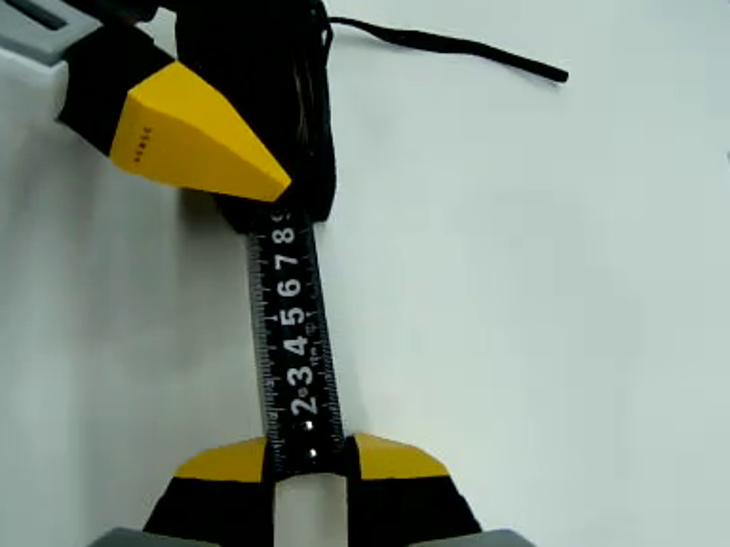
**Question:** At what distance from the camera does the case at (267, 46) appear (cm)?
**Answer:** 9.6 cm

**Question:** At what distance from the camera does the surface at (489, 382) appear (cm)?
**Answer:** 13.7 cm

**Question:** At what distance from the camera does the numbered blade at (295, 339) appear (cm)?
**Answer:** 11.8 cm

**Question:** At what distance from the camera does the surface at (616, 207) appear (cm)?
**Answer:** 16.6 cm

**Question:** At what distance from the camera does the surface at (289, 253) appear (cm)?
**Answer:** 12.7 cm

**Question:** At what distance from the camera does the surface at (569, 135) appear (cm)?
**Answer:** 18.0 cm

